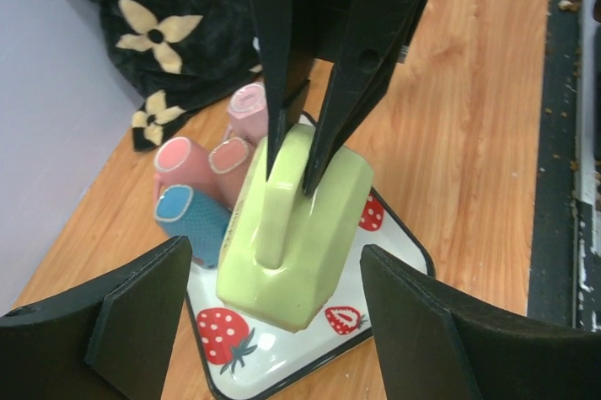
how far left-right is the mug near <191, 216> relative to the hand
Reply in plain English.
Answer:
Approximately 94 millimetres to the left.
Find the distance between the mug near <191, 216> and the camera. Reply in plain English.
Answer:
The mug near <191, 216> sits about 409 millimetres away.
